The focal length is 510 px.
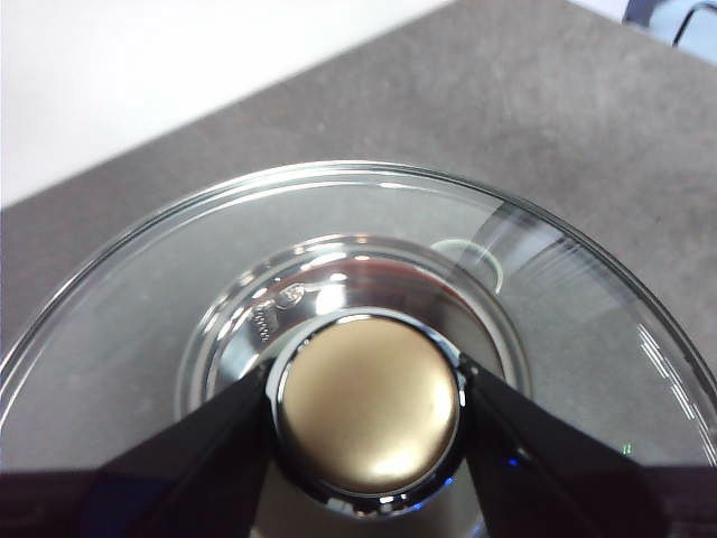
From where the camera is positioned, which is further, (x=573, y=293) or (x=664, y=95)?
(x=664, y=95)

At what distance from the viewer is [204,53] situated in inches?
26.92

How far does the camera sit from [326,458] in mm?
102

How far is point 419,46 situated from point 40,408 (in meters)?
0.838

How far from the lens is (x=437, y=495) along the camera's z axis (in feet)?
0.396

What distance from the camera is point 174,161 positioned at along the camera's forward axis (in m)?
0.693

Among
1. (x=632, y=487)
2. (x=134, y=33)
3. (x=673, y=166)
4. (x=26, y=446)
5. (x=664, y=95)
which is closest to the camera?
(x=632, y=487)

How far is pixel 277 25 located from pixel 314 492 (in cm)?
75.8

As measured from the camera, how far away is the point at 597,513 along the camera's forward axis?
0.068 metres

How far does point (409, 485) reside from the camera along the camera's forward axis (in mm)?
101

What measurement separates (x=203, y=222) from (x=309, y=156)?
0.500 meters

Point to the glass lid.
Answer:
[167, 293]

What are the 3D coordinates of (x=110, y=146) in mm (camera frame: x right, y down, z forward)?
(-333, -160, 665)

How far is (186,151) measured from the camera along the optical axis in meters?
0.706

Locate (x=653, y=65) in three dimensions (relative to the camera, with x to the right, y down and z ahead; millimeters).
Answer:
(458, -326, 815)

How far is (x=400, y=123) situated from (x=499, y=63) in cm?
23.1

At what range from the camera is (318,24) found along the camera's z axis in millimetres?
791

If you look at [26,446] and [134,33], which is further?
[134,33]
